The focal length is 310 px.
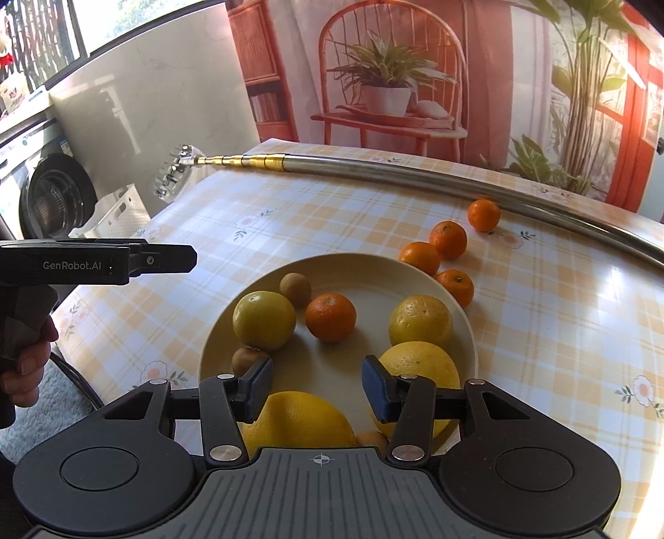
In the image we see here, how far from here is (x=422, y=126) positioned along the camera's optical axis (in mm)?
698

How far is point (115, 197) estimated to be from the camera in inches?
43.86

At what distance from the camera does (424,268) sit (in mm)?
255

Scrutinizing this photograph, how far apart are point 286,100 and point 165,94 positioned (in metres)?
0.617

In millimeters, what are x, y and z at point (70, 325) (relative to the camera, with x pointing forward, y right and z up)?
(318, -333, -49)

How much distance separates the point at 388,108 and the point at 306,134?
0.308 meters

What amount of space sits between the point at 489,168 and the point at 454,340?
2.227ft

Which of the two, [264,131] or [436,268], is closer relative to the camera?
[436,268]

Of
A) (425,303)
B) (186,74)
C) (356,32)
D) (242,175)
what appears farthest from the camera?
(186,74)

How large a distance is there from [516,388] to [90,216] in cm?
156.2

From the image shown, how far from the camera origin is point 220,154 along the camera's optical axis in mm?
1275

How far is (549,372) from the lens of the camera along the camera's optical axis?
0.607 feet

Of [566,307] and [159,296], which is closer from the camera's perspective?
[566,307]

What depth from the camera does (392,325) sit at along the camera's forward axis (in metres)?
0.207

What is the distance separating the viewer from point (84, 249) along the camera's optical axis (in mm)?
126

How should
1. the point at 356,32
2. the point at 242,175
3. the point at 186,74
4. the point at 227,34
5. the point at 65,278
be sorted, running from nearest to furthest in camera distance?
1. the point at 65,278
2. the point at 242,175
3. the point at 356,32
4. the point at 227,34
5. the point at 186,74

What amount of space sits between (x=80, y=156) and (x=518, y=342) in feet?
5.622

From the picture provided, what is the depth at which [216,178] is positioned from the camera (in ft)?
1.731

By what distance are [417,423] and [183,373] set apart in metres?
0.231

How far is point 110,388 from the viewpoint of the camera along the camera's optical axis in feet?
0.798

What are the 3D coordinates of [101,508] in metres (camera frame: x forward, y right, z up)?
(0.034, -0.038, -0.038)

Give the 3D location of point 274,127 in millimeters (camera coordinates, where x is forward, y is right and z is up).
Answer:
(963, -149, 562)

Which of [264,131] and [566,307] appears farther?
[264,131]
